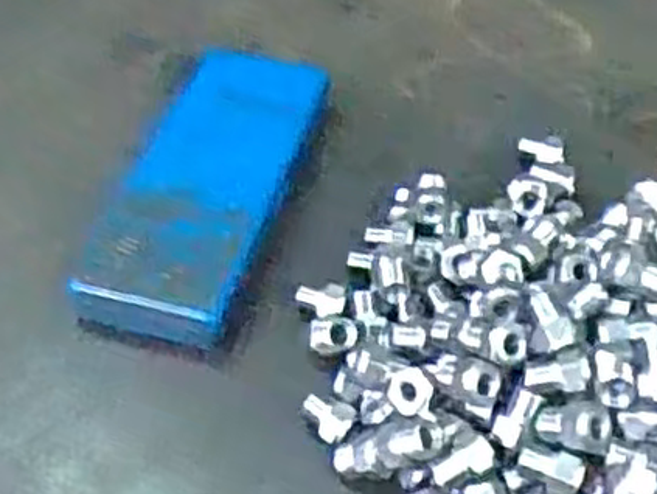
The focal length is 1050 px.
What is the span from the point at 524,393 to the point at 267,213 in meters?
0.206

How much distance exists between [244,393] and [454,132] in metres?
0.254

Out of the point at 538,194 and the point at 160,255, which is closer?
the point at 160,255

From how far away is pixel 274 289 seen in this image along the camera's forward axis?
595 mm

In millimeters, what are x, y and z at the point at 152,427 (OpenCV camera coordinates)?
(-92, 95, 544)

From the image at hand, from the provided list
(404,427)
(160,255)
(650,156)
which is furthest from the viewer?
(650,156)

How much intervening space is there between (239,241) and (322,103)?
0.140 metres

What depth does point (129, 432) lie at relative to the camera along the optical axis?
0.541 metres

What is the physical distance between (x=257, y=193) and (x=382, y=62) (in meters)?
0.182

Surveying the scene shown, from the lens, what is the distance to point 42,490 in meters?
0.510

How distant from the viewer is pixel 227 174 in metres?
0.635

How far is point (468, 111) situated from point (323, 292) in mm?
210

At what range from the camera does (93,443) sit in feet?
1.755

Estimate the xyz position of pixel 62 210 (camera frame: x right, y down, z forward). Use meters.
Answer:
(-0.186, -0.026, 0.729)

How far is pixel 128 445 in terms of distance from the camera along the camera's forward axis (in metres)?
0.537

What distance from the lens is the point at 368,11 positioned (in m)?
0.816

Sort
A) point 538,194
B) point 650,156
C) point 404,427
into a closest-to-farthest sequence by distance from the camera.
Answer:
point 404,427
point 538,194
point 650,156

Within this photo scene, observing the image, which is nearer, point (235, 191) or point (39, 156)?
point (235, 191)

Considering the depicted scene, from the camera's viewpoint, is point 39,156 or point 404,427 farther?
point 39,156

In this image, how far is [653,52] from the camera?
0.823 metres

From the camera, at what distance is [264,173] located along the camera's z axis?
0.646 m

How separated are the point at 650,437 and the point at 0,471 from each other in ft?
1.040

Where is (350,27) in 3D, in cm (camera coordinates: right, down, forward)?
(1.6, -16.4, 79.6)
